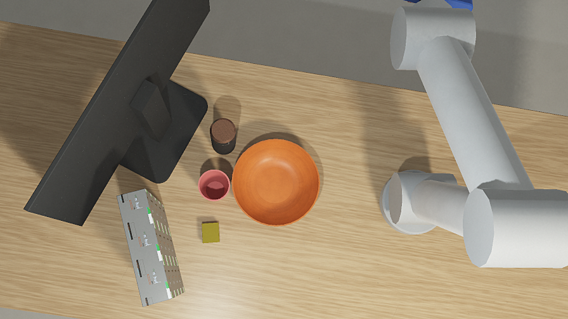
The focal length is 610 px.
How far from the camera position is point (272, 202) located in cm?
133.9

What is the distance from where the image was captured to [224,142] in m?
1.224

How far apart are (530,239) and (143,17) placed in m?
0.645

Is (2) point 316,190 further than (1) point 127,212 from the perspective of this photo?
Yes

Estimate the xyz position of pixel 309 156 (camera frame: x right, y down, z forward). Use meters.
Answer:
(0.056, -0.006, 1.319)

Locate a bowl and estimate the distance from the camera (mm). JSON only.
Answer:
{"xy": [276, 182], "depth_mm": 1348}

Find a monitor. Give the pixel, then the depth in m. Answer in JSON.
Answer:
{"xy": [127, 113], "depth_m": 1.089}

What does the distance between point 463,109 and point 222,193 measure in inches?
23.59

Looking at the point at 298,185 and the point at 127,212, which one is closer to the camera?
the point at 127,212

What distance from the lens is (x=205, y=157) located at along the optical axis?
1.349 meters

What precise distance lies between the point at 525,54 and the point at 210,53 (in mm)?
1094

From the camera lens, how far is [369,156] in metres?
1.381

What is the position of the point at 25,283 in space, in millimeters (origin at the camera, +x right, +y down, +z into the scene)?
(-541, 260, 1271)

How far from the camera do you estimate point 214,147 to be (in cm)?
131.0

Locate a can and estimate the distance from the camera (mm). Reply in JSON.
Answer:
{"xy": [223, 136], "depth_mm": 1224}

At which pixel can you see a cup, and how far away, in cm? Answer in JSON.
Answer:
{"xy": [213, 185], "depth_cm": 133.5}

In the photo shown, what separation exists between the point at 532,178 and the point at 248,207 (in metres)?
0.663

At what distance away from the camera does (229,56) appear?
2.034m

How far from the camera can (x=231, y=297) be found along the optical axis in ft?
4.266

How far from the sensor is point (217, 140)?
122.3 centimetres
